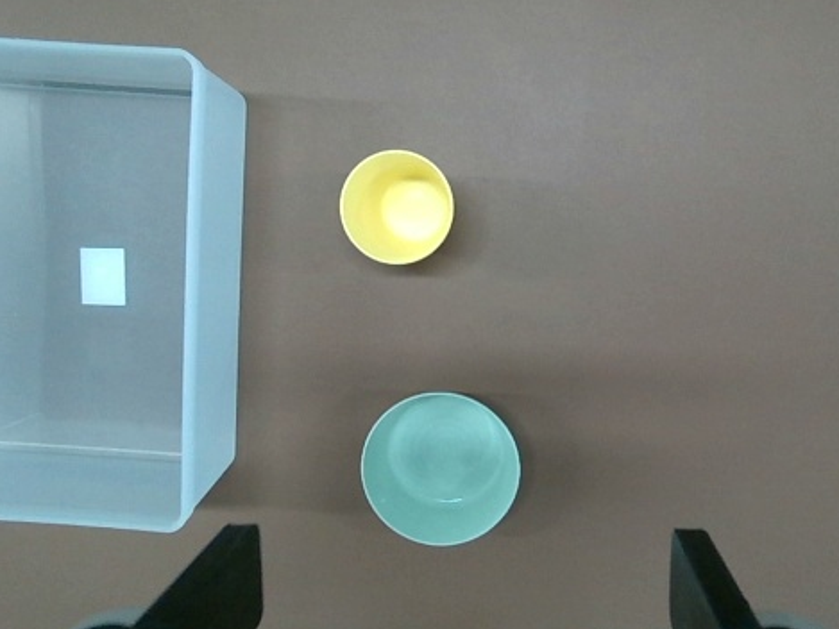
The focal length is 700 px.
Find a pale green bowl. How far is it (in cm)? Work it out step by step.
Pixel: (439, 458)
Endpoints: (362, 469), (519, 469)
Apparent size = 519 - 362 = 157 px
Physical size ≈ 12.3 cm
Depth = focal length · physical size / apparent size = 700 · 12.3 / 157 = 54.8 cm
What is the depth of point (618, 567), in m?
0.577
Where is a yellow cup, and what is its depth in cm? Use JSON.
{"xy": [394, 197], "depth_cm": 54.7}
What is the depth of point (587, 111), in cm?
54.2
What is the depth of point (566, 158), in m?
0.546
